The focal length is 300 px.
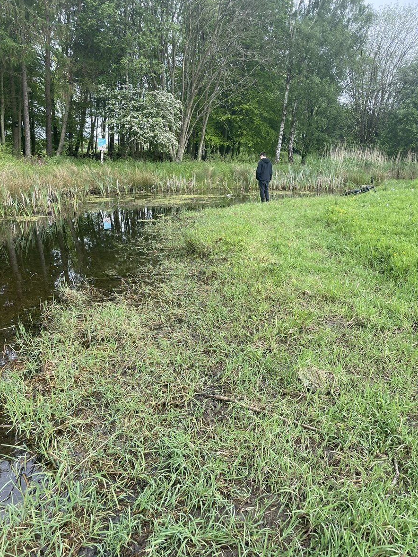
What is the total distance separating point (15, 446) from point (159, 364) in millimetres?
1078

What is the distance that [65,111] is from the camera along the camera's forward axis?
20.2m

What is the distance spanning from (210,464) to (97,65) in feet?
82.3

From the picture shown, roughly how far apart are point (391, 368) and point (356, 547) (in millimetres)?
1438

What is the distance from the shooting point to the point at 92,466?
1740mm

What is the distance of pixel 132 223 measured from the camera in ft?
28.9

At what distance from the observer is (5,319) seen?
3449 mm

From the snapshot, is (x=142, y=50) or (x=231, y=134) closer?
(x=142, y=50)

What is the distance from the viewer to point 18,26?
15.3 m

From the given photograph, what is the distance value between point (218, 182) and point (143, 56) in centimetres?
959

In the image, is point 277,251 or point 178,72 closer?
point 277,251

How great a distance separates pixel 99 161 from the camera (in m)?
18.3

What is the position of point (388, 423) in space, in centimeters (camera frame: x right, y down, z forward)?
(113, 91, 191)

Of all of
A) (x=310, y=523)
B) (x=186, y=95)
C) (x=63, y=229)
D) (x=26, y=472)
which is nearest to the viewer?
(x=310, y=523)

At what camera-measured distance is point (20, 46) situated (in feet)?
49.2

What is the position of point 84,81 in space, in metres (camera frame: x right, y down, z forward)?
(-8.08, -12.77, 19.62)

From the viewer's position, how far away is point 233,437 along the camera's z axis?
1849 mm

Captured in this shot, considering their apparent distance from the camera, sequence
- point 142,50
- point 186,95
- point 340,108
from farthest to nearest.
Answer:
1. point 340,108
2. point 186,95
3. point 142,50

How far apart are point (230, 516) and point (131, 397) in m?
1.02

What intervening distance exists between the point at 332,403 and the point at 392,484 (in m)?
0.59

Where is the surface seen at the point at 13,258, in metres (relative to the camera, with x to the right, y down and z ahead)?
(-3.60, -0.37, 5.61)

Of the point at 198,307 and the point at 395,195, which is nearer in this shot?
the point at 198,307

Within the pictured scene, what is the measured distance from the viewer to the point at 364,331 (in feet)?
9.34
